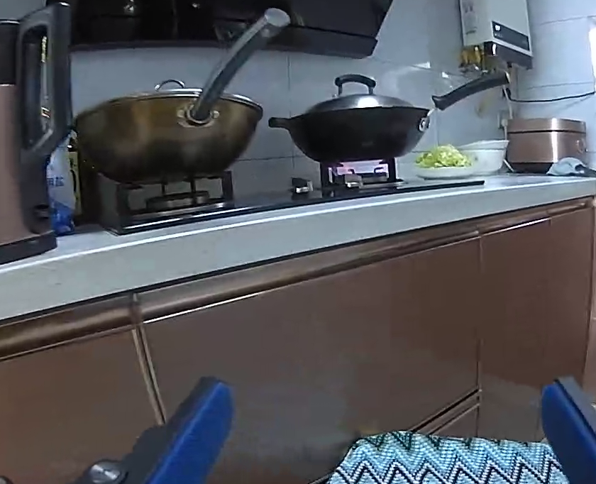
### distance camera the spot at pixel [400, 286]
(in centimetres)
roughly 60.5 centimetres

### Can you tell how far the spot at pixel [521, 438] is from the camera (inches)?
roughly 35.4 inches

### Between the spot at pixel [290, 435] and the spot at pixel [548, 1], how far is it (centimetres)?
roughly 193.1 centimetres

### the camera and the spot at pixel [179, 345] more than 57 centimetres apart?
no

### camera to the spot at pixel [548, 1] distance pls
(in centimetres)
roughly 145.7 centimetres

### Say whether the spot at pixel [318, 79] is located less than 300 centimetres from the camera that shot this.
yes

